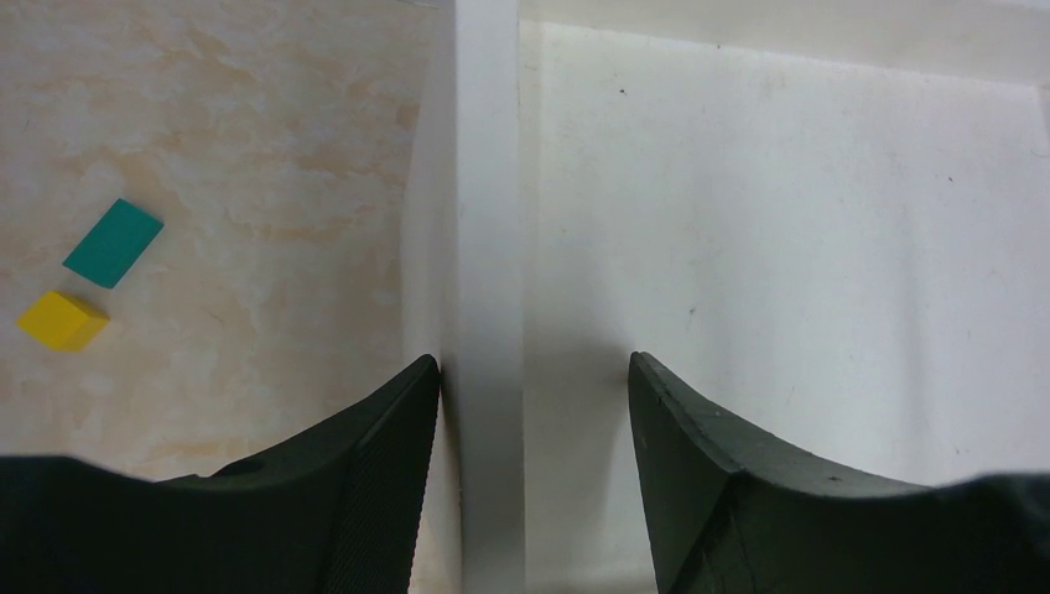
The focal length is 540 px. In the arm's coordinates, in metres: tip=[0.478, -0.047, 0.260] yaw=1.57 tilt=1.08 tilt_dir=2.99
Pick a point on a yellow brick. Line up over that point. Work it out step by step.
Yellow brick: pixel (63, 322)
Spot straight below the gripper: (533, 366)
Offset right in the picture ≈ -0.214 m
Offset up in the picture ≈ 0.032 m
Picture right, in the arm's axes = (cos(yaw), sin(yaw)) = (cos(1.57), sin(1.57)) = (0.001, 1.000)
Picture up, in the arm's axes = (-sin(yaw), cos(yaw)) = (-1.000, 0.001)
Move = offset right · picture right + offset up · picture up = -0.214 · (0.001, 1.000) + 0.032 · (-1.000, 0.001) = (-0.032, -0.214) m
Goal = tip + move = (0.478, -0.047) + (-0.032, -0.214) = (0.446, -0.261) m
Length of the move = √((-0.032)² + (-0.214)²) = 0.216 m
Already lined up (within 0.02 m)? 0.216 ≥ 0.02, so no
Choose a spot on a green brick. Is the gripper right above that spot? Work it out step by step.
Green brick: pixel (114, 244)
Spot straight below the gripper: (533, 366)
Offset right in the picture ≈ -0.201 m
Offset up in the picture ≈ 0.082 m
Picture right, in the arm's axes = (cos(yaw), sin(yaw)) = (cos(1.57), sin(1.57)) = (0.001, 1.000)
Picture up, in the arm's axes = (-sin(yaw), cos(yaw)) = (-1.000, 0.001)
Move = offset right · picture right + offset up · picture up = -0.201 · (0.001, 1.000) + 0.082 · (-1.000, 0.001) = (-0.082, -0.201) m
Goal = tip + move = (0.478, -0.047) + (-0.082, -0.201) = (0.396, -0.248) m
Length of the move = √((-0.082)² + (-0.201)²) = 0.217 m
Lined up (within 0.02 m)? 0.217 ≥ 0.02, so no
